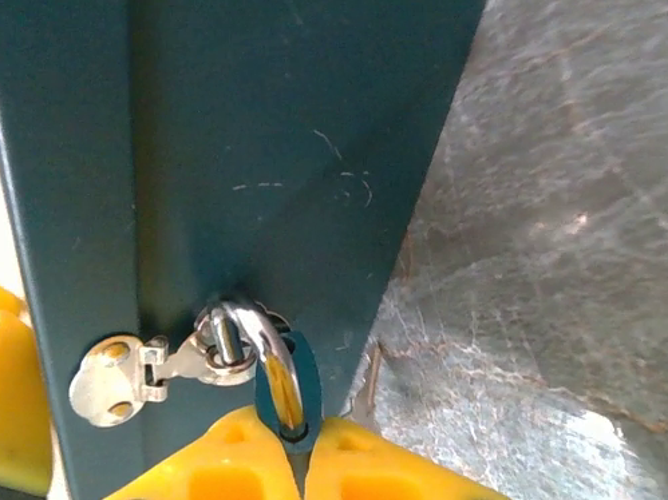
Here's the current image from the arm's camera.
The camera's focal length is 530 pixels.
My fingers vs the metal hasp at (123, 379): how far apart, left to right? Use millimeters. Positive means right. -34
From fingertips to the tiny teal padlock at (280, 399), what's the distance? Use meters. 0.015
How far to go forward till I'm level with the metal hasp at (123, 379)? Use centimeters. 0.5
